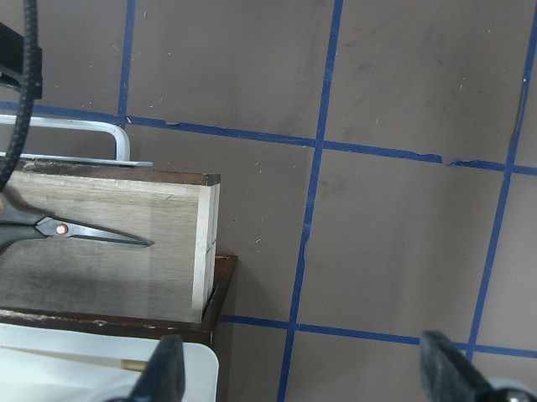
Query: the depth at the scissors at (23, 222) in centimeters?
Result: In this image, the depth of the scissors at (23, 222) is roughly 35.0 centimetres.
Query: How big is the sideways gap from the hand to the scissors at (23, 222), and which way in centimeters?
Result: To be in line with the scissors at (23, 222), the fingertips should slide 23.7 centimetres to the left.
